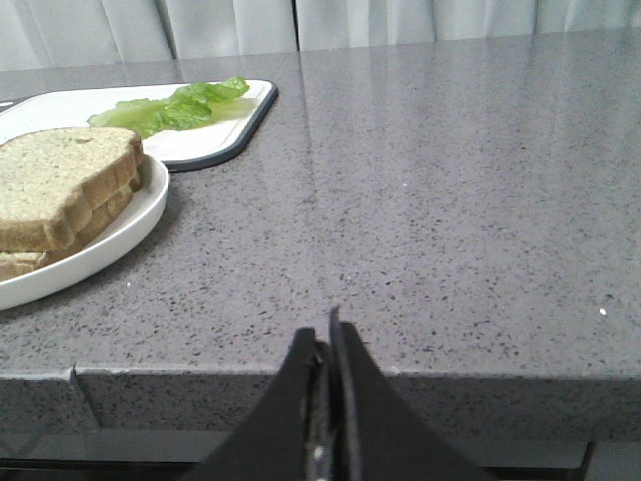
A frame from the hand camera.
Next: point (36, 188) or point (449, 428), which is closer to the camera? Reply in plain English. Point (449, 428) sits closer.
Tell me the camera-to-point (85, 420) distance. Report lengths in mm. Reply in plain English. The depth is 219 mm.
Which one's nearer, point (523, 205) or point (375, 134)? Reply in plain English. Point (523, 205) is closest.
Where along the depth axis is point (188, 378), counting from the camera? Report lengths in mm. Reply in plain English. Approximately 204 mm.
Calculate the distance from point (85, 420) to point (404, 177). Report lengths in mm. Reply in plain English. It comes to 236 mm.
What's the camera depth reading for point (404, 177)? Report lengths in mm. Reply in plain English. Point (404, 177) sits about 343 mm away.
